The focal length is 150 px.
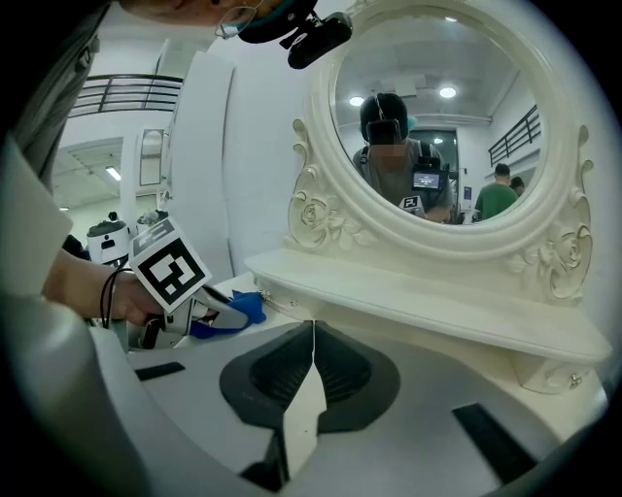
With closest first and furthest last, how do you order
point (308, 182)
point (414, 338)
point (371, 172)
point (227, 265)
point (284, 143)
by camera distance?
1. point (414, 338)
2. point (371, 172)
3. point (308, 182)
4. point (284, 143)
5. point (227, 265)

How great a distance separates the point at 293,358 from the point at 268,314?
22.6 centimetres

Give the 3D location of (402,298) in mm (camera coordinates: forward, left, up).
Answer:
(173, -121, -66)

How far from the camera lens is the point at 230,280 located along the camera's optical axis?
42.0 cm

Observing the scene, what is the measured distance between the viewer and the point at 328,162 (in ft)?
0.855

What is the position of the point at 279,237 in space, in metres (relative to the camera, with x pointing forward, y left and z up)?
(0.471, 0.109, 0.038)

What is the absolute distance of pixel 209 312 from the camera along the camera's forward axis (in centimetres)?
16.2

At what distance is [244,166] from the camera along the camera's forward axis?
51.9 centimetres

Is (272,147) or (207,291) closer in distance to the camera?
(207,291)

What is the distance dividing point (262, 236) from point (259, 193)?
6.16 inches

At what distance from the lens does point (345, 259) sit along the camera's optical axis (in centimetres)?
30.5

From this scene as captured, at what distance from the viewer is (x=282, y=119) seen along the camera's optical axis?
0.356m

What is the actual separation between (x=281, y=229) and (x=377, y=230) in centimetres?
30.6

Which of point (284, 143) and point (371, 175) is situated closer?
point (371, 175)

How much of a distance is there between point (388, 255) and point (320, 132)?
280mm

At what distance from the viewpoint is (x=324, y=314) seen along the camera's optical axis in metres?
0.257

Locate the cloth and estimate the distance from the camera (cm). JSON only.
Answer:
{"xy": [255, 307], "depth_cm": 24.4}

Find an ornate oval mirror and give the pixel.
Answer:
(437, 127)

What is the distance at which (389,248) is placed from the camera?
0.805ft
